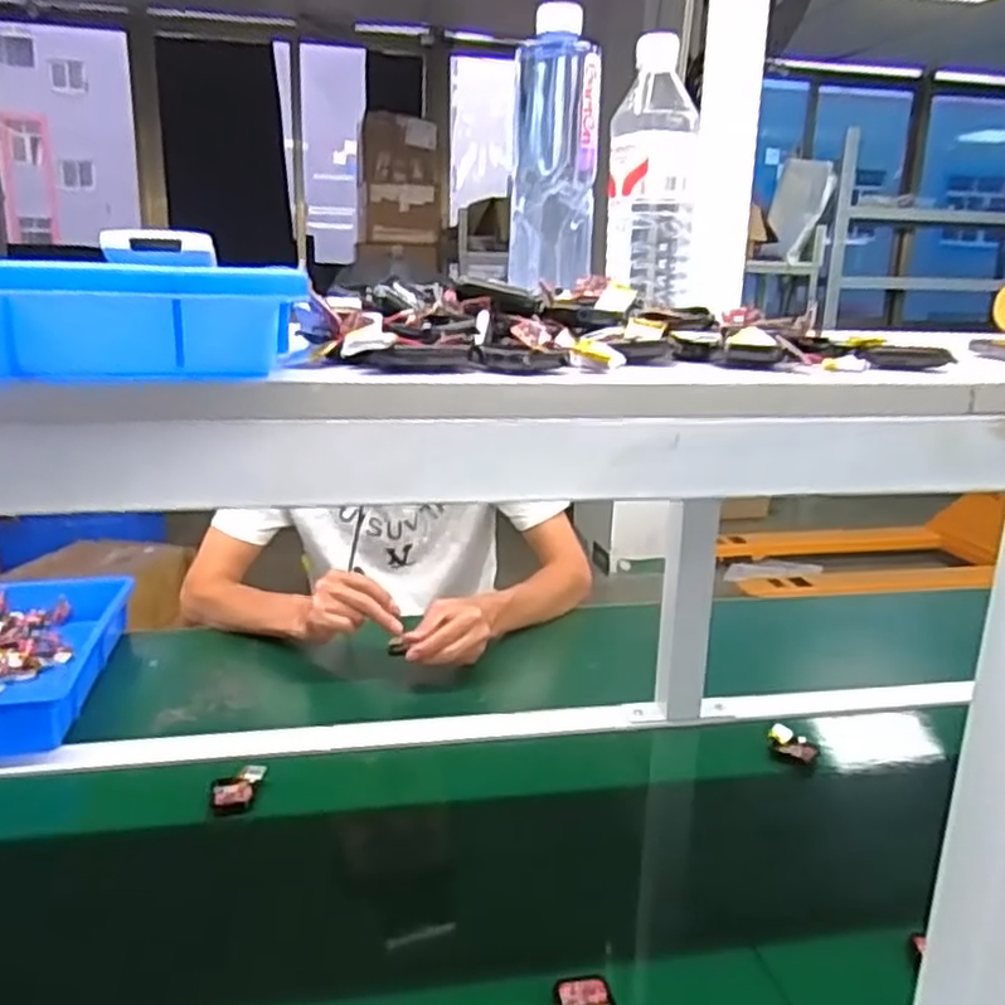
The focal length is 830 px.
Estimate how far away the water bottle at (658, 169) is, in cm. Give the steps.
Edges: (660, 31), (644, 304)
Physical size ≈ 21.6 cm
Size in the image = √((660 - 644)² + (304 - 31)²) = 273 px
Depth = focal length · physical size / size in the image = 830 · 21.6 / 273 = 65.7 cm
